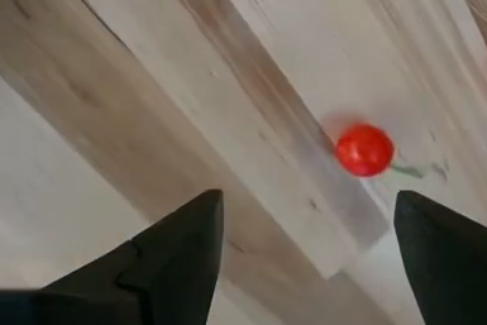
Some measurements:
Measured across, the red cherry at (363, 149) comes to 1 inch.
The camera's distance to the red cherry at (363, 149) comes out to 7 inches.
